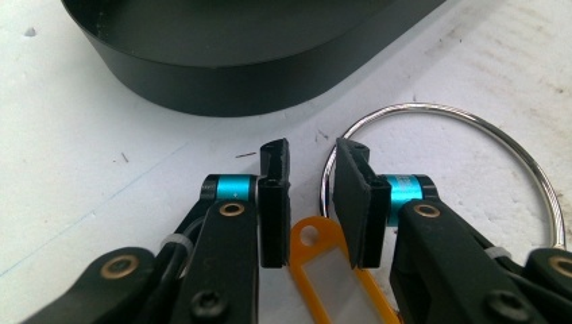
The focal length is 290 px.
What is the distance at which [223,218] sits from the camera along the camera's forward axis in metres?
0.07

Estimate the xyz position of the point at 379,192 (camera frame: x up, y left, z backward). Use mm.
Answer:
(-7, -22, -68)

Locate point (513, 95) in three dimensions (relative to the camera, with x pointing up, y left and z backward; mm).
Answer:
(31, -104, -133)

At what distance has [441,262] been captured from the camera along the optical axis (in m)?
0.05

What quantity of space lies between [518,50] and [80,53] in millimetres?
222

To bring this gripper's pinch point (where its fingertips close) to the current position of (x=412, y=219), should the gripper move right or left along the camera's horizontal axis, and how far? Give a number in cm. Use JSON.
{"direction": "right", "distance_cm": 1.8}

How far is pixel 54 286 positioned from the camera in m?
0.10

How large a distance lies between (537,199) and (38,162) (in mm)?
199

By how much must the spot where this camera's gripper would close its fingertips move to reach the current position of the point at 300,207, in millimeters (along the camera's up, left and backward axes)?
(-9, 4, 4)

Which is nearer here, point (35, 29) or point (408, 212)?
point (408, 212)

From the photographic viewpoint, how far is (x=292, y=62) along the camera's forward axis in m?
0.11

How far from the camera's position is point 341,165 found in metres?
0.09

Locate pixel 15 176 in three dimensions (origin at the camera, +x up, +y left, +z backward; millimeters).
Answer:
(-6, 110, -118)

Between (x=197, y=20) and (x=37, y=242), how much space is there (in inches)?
4.92

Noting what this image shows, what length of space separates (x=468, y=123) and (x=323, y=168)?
0.07 metres

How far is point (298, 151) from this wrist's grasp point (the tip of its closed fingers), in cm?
1.4

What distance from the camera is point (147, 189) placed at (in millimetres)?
114

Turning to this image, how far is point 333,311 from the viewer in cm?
9.3

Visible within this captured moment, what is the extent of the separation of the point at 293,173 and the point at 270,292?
1.73 inches

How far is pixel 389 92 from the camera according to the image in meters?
0.13

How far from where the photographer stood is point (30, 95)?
136 millimetres

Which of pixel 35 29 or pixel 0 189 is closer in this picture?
pixel 0 189

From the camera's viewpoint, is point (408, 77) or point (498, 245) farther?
point (408, 77)

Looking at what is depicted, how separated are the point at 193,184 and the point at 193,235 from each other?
46mm

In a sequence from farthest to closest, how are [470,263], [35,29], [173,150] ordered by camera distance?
[35,29] > [173,150] > [470,263]

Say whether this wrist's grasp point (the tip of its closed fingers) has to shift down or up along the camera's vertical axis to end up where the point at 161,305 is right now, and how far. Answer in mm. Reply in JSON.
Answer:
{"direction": "down", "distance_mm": 19}

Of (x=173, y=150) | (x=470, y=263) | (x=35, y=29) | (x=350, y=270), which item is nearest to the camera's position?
(x=470, y=263)
